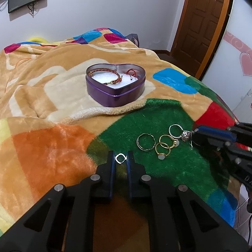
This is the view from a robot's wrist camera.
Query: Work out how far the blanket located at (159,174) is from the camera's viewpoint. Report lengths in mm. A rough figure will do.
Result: 113mm
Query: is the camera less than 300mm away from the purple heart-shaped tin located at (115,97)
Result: yes
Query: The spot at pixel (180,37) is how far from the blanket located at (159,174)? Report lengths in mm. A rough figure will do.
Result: 2191mm
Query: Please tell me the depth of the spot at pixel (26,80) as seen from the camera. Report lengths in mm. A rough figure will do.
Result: 185mm
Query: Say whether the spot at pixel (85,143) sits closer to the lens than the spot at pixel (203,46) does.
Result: yes
